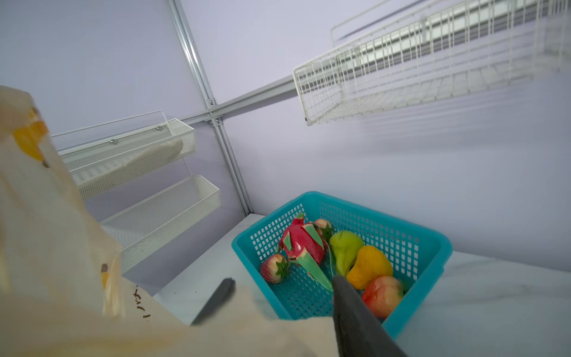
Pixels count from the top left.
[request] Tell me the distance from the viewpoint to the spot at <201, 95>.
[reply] 70.2 cm
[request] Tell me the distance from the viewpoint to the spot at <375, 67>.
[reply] 36.0 cm
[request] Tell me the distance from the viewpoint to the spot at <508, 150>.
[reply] 31.5 cm
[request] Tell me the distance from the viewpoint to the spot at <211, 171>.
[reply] 73.3 cm
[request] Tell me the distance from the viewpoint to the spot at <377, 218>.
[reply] 39.7 cm
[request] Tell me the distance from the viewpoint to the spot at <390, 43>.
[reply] 32.8 cm
